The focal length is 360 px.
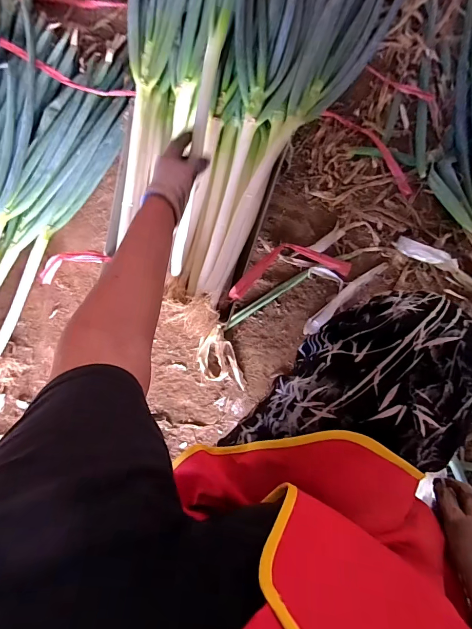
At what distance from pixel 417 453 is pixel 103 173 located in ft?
2.611

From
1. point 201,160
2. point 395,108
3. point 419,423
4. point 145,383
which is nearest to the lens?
point 419,423

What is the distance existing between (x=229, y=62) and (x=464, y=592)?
2.915 ft

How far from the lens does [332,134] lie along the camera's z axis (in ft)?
2.507

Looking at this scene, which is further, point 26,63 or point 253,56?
point 26,63

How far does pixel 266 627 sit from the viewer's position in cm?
17.2

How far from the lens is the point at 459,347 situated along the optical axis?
27.3cm

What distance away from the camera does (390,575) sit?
0.270m

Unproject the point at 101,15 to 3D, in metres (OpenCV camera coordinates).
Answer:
(-0.318, -0.705, 0.844)

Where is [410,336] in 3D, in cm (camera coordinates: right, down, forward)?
(13.6, 1.7, 27.9)

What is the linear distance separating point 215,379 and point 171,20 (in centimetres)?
68.8

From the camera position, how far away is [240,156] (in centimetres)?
67.0

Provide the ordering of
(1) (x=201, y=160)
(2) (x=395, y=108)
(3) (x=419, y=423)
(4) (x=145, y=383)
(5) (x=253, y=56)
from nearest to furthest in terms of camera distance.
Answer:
(3) (x=419, y=423), (4) (x=145, y=383), (1) (x=201, y=160), (5) (x=253, y=56), (2) (x=395, y=108)

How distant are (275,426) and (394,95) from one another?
2.458ft

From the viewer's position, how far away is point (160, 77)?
68.5cm

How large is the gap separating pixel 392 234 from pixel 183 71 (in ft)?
1.679

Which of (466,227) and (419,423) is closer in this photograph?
(419,423)

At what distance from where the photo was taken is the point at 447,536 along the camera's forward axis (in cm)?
45.6

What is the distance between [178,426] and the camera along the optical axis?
0.772 m

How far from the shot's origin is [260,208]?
65.3 cm

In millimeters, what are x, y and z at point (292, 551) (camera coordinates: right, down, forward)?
(43, 180, 271)

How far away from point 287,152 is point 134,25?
14.84 inches

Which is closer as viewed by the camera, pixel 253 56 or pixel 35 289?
pixel 253 56
